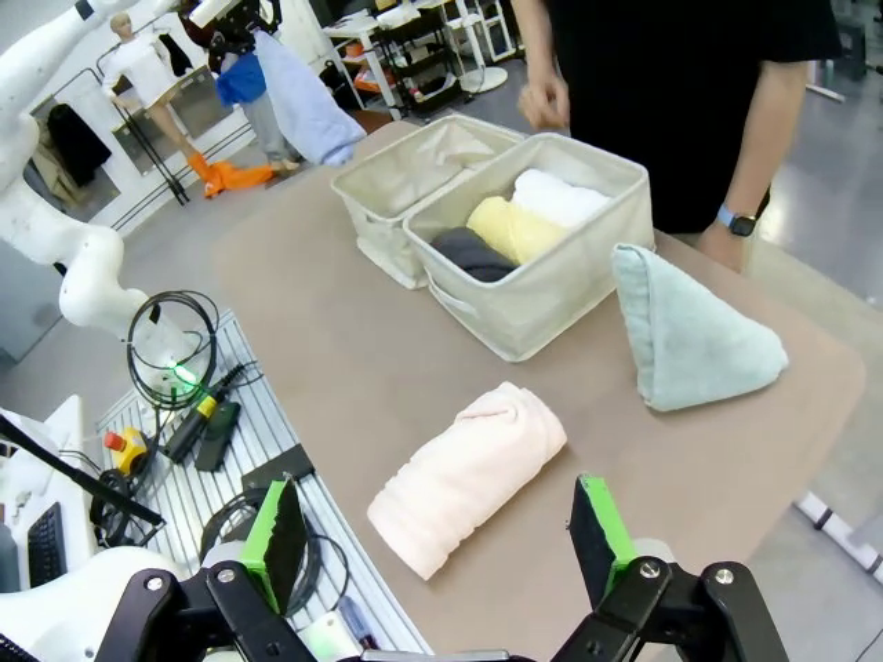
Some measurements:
Moving the pink roll so it sits at the stop button: farther from the camera, or closer to the camera?
farther

To reach the stop button, which way would the pink roll need to slide across the image, right or left?
left

In this gripper camera view, is the pink roll narrow enough to fit between fingers that open to 20 centimeters? Return a boolean.
True

